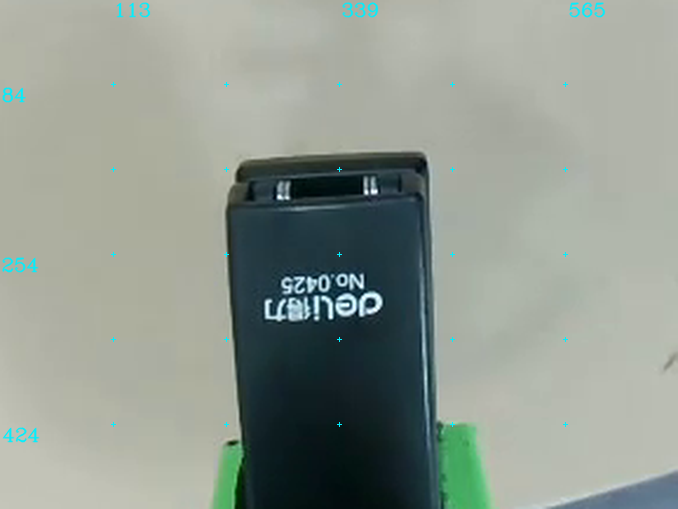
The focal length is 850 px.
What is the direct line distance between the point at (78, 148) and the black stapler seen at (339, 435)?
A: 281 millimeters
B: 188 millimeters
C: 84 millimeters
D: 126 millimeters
A
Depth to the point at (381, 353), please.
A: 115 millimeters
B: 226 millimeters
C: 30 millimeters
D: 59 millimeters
A
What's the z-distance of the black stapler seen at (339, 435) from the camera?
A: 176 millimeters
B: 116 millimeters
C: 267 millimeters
B
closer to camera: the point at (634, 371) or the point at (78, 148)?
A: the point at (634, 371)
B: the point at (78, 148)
B
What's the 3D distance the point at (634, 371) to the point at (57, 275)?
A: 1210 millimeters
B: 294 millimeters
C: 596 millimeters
B
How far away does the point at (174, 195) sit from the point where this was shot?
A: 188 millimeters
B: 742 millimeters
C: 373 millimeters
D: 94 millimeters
C
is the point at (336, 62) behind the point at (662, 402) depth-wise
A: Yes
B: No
B
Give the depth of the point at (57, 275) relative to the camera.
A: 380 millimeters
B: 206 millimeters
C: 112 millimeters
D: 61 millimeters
A
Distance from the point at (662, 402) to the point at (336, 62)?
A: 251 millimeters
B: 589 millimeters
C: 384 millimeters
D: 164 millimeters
A
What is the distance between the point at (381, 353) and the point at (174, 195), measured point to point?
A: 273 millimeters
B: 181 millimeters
A
